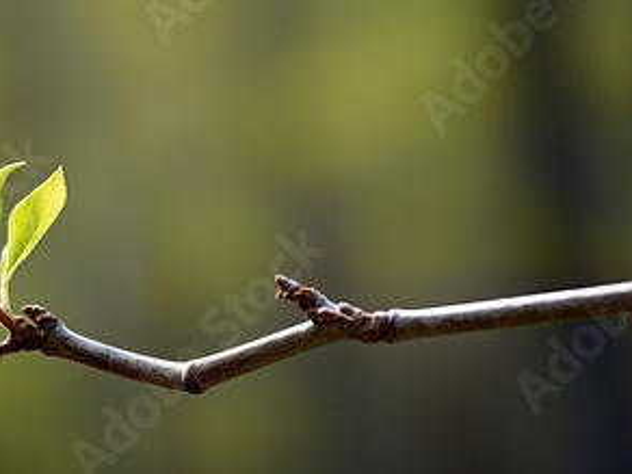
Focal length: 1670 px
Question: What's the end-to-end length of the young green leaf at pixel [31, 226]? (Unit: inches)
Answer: I'd put the young green leaf at pixel [31, 226] at 0.9 inches.

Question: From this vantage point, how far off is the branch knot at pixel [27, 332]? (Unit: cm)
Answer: Maybe 23.4 centimeters.

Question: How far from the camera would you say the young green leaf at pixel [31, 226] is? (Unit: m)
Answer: 0.245 meters.

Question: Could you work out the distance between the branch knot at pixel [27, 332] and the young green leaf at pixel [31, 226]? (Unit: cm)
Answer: Close to 1.9 centimeters.

